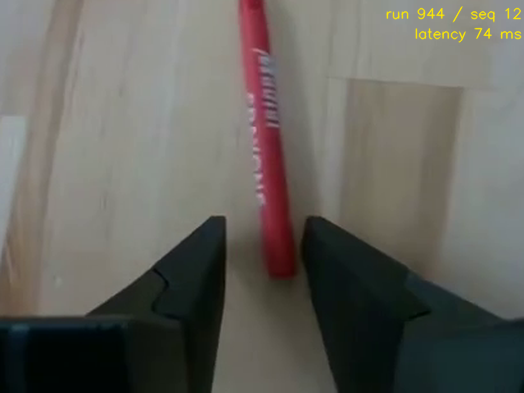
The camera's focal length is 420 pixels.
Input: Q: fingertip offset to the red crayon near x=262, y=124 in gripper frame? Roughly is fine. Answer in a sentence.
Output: In gripper coordinates, the offset from the fingertips to the red crayon near x=262, y=124 is 0cm to the left, 3cm up and 1cm forward.
